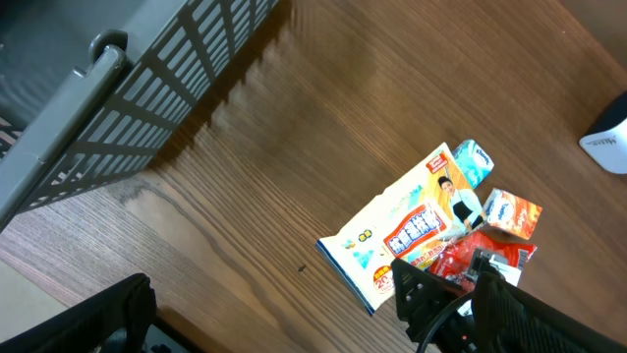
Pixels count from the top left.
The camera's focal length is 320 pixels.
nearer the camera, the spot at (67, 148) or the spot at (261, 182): spot at (67, 148)
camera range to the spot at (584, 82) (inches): 19.7
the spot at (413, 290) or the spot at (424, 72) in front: spot at (413, 290)
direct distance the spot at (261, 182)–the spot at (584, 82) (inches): 20.8
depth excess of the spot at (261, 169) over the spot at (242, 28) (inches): 3.9
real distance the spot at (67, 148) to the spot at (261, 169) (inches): 10.3
